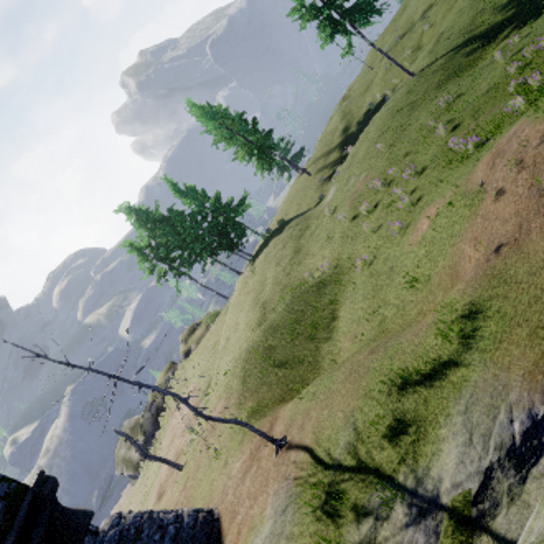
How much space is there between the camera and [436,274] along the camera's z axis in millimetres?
16045

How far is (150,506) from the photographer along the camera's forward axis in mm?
38814

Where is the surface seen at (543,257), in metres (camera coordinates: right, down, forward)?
(5.96, -0.37, 11.56)

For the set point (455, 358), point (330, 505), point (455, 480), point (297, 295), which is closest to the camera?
point (455, 480)

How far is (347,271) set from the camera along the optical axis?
973 inches

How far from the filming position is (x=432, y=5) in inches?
1620

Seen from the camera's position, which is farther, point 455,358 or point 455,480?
point 455,358

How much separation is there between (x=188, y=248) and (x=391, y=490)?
4150 centimetres

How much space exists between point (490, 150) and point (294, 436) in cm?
1087

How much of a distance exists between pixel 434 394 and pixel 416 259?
21.1 ft

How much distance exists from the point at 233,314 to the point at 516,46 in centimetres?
2580

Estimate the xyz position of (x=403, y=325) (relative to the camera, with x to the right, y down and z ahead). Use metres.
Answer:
(4.03, 1.52, 16.47)

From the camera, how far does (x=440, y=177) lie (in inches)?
788

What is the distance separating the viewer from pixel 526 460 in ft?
31.4

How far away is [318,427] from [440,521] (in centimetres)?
560

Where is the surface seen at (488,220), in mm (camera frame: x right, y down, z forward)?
(5949, -1494, 14300)

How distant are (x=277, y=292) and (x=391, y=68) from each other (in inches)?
940

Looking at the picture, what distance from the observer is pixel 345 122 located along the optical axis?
159ft

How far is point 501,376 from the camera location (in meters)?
10.9

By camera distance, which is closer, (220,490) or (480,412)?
(480,412)

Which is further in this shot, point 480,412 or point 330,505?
point 330,505

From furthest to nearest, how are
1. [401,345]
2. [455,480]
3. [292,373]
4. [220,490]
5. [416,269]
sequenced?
[292,373] → [220,490] → [416,269] → [401,345] → [455,480]

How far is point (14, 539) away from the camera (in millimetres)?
7932
